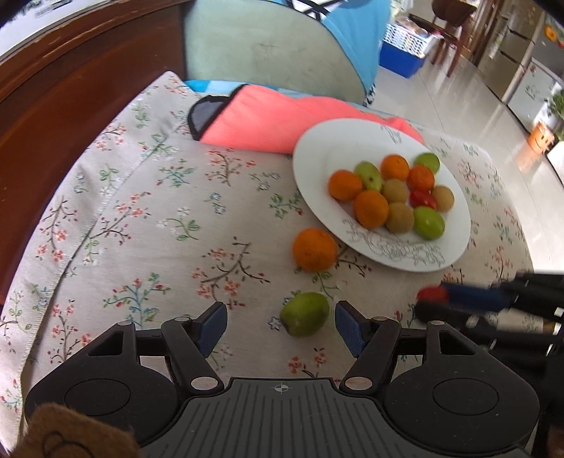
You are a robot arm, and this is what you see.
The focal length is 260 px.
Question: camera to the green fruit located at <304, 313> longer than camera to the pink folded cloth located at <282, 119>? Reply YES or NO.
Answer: NO

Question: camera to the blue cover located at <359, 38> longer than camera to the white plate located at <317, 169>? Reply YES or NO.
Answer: YES

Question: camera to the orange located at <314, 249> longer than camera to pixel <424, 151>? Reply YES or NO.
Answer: NO

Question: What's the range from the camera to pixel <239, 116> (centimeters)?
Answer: 25.9 cm

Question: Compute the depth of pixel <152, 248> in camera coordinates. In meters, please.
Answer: 0.199 m

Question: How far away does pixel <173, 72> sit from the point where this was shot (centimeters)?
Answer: 33.1 cm

